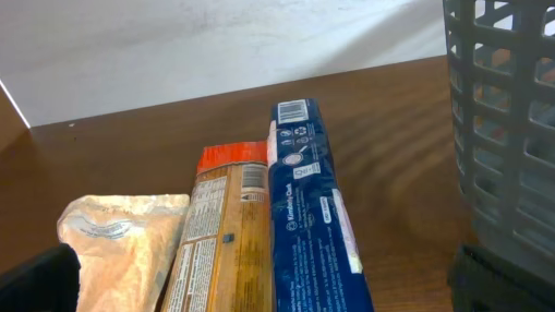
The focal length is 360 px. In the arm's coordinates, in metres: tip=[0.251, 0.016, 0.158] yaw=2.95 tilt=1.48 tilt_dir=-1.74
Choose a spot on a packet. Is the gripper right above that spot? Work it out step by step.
Packet: pixel (228, 247)
Going straight down, the gripper lands: below the picture
Gap right in the picture ~ -0.069 m
Gap up in the picture ~ 0.139 m
Picture right, in the arm's axes = (cos(yaw), sin(yaw)) = (cos(2.95), sin(2.95)) = (-0.982, 0.190)
Picture up, in the arm's axes = (-sin(yaw), cos(yaw)) = (-0.190, -0.982)
Move = gap right * picture right + gap up * picture up = -0.069 * (-0.982, 0.190) + 0.139 * (-0.190, -0.982) = (0.041, -0.150) m
Target = tip + move = (0.251, 0.016) + (0.041, -0.150) = (0.292, -0.134) m
Distance to move = sqrt(0.041**2 + (-0.150)**2) = 0.156 m
Lined up (within 0.02 m)? 0.156 >= 0.02, so no
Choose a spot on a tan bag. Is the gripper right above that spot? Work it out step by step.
Tan bag: pixel (120, 247)
Going straight down, the gripper lands: below the picture
Gap right in the picture ~ -0.169 m
Gap up in the picture ~ 0.154 m
Picture right, in the arm's axes = (cos(yaw), sin(yaw)) = (cos(2.95), sin(2.95)) = (-0.982, 0.190)
Picture up, in the arm's axes = (-sin(yaw), cos(yaw)) = (-0.190, -0.982)
Move = gap right * picture right + gap up * picture up = -0.169 * (-0.982, 0.190) + 0.154 * (-0.190, -0.982) = (0.137, -0.183) m
Target = tip + move = (0.251, 0.016) + (0.137, -0.183) = (0.388, -0.167) m
Distance to move = sqrt(0.137**2 + (-0.183)**2) = 0.229 m
Lined up (within 0.02 m)? 0.229 >= 0.02, so no
